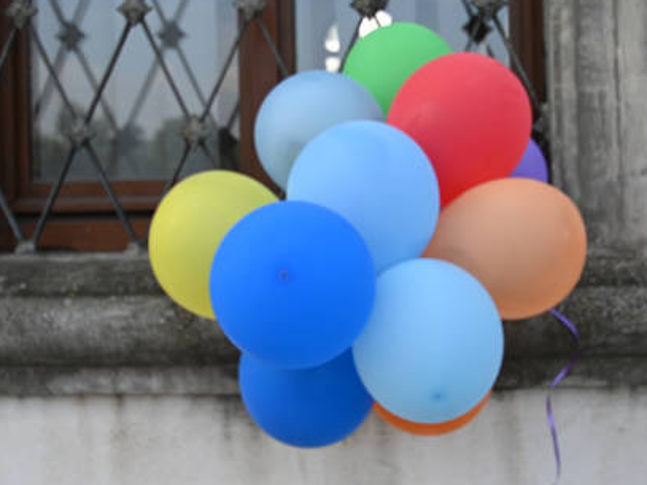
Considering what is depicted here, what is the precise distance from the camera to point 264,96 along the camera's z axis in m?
1.94

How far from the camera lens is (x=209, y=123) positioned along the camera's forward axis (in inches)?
78.7

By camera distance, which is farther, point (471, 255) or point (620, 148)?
point (620, 148)

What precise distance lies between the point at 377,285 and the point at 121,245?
3.46ft

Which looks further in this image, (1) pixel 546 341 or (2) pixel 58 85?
(2) pixel 58 85

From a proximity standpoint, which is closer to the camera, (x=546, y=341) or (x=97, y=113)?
(x=546, y=341)

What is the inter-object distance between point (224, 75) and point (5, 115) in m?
0.63

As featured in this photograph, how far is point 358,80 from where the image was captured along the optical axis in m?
1.48

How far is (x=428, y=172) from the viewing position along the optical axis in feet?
3.86

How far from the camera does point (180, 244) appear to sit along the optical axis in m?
1.30

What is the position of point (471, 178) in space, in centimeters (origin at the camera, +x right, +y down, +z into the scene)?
(27, -12, 129)

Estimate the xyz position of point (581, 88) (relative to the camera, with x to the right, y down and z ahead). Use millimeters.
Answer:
(639, -383, 1724)

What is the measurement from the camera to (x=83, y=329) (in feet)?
5.70

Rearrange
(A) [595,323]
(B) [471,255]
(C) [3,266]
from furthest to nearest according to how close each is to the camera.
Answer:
1. (C) [3,266]
2. (A) [595,323]
3. (B) [471,255]

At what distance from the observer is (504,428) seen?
5.64 ft

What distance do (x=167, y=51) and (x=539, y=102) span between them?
103 cm

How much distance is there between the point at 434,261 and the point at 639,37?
952mm

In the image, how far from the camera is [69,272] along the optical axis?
1819 millimetres

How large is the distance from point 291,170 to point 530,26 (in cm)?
93

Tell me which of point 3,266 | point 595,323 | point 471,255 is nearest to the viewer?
point 471,255

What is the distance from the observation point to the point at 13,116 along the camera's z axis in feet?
6.75

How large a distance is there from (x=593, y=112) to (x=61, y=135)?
1437 millimetres

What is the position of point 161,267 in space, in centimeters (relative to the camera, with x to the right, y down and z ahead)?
(-30, 5, 136)
